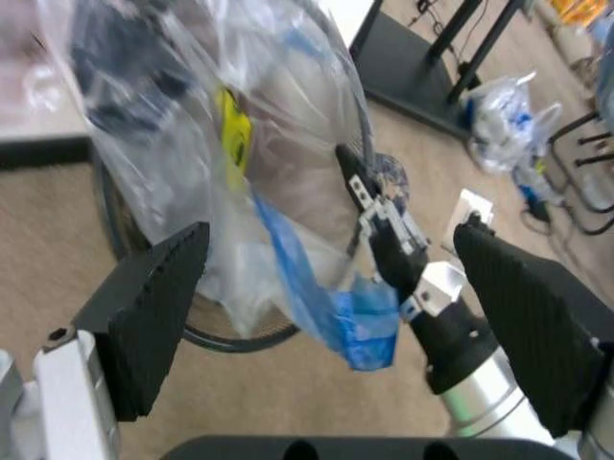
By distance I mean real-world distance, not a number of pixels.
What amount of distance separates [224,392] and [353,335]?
0.335m

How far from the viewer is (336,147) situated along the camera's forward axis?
32.4 centimetres

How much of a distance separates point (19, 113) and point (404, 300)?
430 mm

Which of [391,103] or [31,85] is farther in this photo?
[391,103]

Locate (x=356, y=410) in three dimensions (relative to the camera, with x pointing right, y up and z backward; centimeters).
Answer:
(10.3, -27.4, -63.5)

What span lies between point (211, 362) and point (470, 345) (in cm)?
40.6

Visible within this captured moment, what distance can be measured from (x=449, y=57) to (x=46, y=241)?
1.727 m

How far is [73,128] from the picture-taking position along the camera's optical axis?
1.640 feet

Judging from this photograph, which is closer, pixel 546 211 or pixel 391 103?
pixel 391 103

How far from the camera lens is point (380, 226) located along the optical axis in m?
0.302

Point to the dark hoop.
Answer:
[230,337]

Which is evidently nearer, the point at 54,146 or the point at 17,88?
the point at 17,88

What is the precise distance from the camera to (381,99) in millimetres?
1118

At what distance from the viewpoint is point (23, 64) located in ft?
1.062

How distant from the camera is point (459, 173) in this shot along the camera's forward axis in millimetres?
1280

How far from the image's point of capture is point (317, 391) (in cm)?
60.9

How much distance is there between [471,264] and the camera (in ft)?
0.376

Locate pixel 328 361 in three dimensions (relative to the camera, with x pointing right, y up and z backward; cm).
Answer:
(4.7, -20.2, -64.5)
